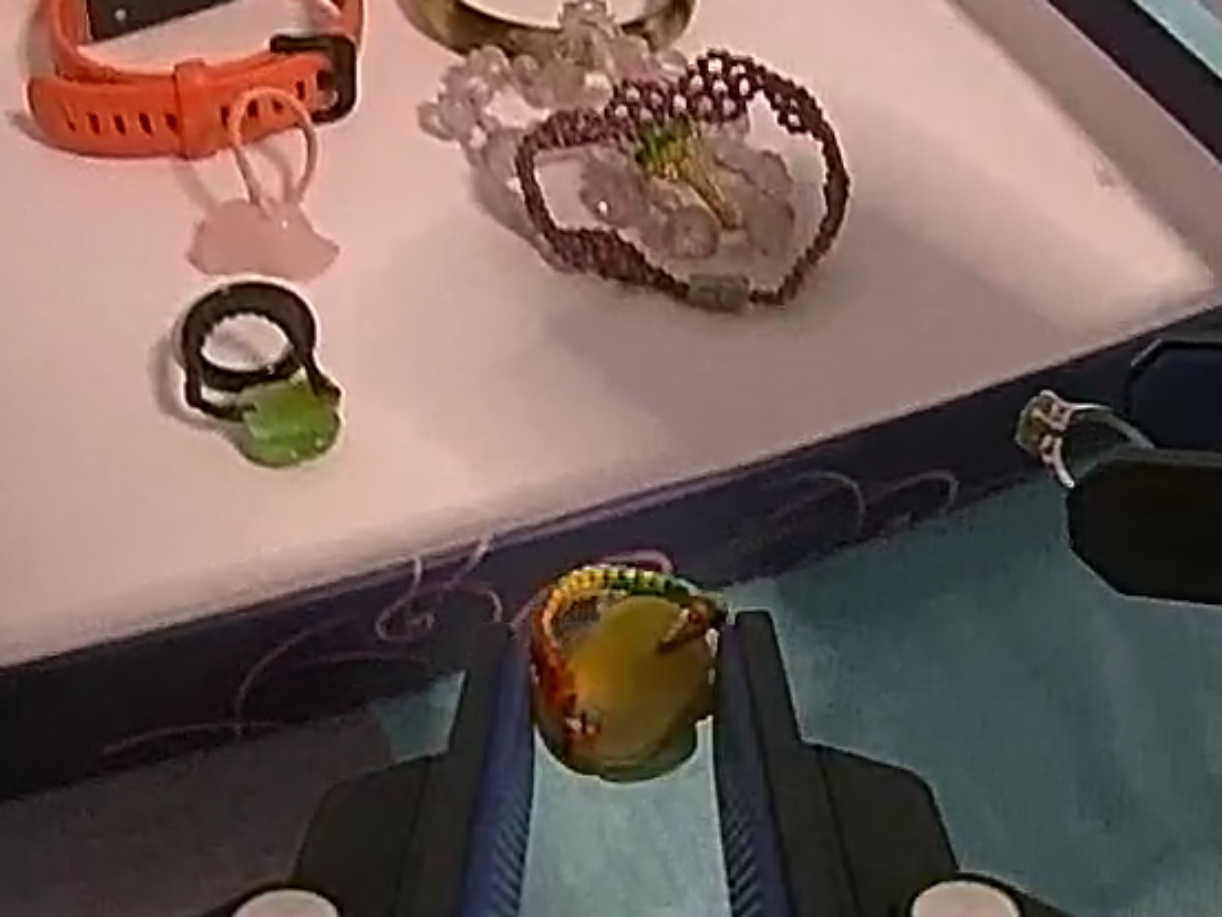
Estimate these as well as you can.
Width-wise, the green stone comes in at 2.3 cm.
Of the green stone and the dark blue tray, the one in front from the camera's view is the dark blue tray.
